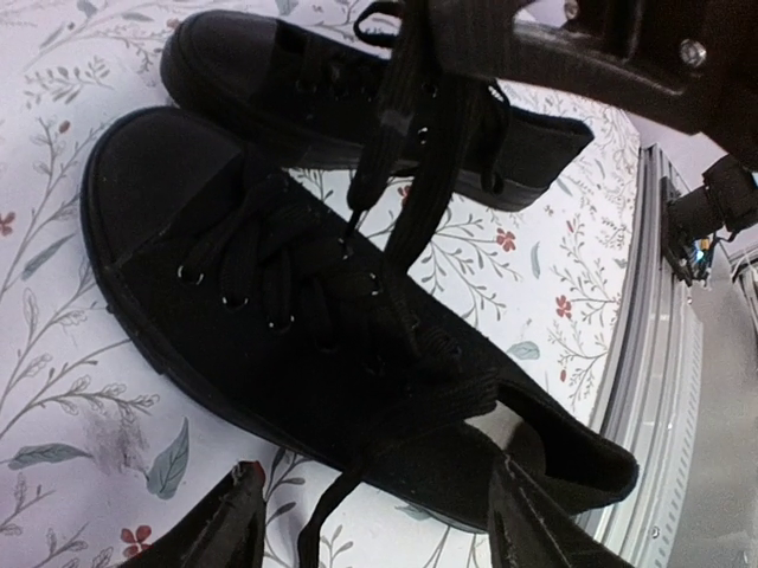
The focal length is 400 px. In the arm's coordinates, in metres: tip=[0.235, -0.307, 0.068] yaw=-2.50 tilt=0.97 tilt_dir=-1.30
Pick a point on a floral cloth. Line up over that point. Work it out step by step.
Floral cloth: pixel (109, 454)
Spot straight below the gripper: (302, 470)
Gap right in the picture ≈ -0.075 m
Gap up in the picture ≈ -0.002 m
Picture right, in the arm's axes = (cos(yaw), sin(yaw)) = (cos(-2.50), sin(-2.50)) = (-0.801, -0.598)
Picture up, in the arm's axes = (-sin(yaw), cos(yaw)) = (0.598, -0.801)
Move = gap right × picture right + gap up × picture up = -0.075 × (-0.801, -0.598) + (-0.002) × (0.598, -0.801) = (0.059, 0.046) m
Goal = tip + move = (0.235, -0.307) + (0.059, 0.046) = (0.294, -0.261) m
Length of the move = √(0.059² + 0.046²) = 0.075 m
Lined up before moving (within 0.02 m)? 0.075 ≥ 0.02, so no
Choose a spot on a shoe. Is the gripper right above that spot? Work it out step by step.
Shoe: pixel (290, 89)
Spot straight below the gripper: (302, 470)
Gap right in the picture ≈ -0.030 m
Gap up in the picture ≈ 0.151 m
Picture right, in the arm's axes = (cos(yaw), sin(yaw)) = (cos(-2.50), sin(-2.50)) = (-0.801, -0.598)
Picture up, in the arm's axes = (-sin(yaw), cos(yaw)) = (0.598, -0.801)
Move = gap right × picture right + gap up × picture up = -0.030 × (-0.801, -0.598) + 0.151 × (0.598, -0.801) = (0.114, -0.103) m
Goal = tip + move = (0.235, -0.307) + (0.114, -0.103) = (0.349, -0.410) m
Length of the move = √(0.114² + (-0.103)²) = 0.154 m
Lined up (within 0.02 m)? 0.154 ≥ 0.02, so no
